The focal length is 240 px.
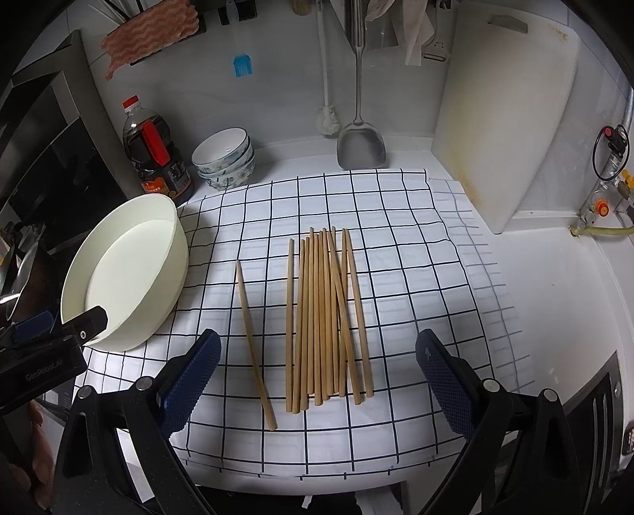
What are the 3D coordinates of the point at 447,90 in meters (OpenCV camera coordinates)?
(0.268, -0.373, 0.349)

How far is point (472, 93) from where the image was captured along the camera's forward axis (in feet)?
0.939

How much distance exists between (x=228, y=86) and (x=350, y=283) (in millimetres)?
433

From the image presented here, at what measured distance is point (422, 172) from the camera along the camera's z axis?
0.401m

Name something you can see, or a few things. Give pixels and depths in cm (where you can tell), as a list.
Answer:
- dark bottle (157, 159): 35.5 cm
- single chopstick (250, 340): 28.5 cm
- tabletop (563, 301)
- chopsticks (321, 313): 29.8 cm

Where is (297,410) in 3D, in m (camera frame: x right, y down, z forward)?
(-0.023, 0.154, 0.237)

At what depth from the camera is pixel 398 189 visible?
1.322 feet

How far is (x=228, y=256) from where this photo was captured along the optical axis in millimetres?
362

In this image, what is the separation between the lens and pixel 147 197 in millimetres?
356

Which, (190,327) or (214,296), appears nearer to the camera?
(190,327)

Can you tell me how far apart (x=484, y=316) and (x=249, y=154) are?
0.472 metres

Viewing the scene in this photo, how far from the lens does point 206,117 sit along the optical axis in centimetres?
39.4

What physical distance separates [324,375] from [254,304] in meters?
0.131

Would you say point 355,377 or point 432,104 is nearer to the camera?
point 355,377

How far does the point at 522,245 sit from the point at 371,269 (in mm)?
312

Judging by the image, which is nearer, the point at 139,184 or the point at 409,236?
the point at 409,236

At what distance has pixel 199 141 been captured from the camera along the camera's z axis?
1.434 feet

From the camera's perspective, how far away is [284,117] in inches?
16.83
